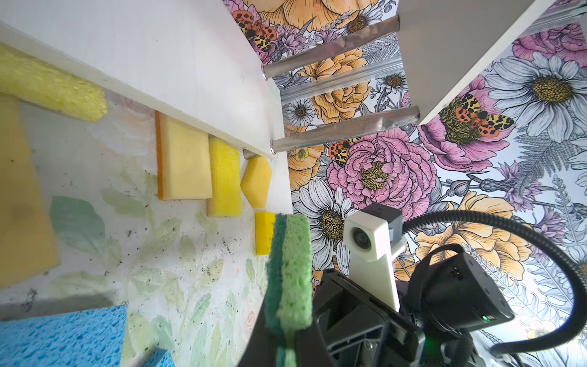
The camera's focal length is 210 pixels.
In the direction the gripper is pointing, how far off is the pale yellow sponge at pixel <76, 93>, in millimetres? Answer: ~92 millimetres
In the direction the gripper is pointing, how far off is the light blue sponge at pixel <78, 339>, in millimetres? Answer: ~21 millimetres
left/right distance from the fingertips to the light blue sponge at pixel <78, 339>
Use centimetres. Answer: Left 14.3 centimetres
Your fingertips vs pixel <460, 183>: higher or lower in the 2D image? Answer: Lower
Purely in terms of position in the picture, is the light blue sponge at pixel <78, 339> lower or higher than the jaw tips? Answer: Lower
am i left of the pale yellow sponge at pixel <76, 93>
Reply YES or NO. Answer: NO
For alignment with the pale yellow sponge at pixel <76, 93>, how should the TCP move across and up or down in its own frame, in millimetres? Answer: Left 144 millimetres; up 72 millimetres
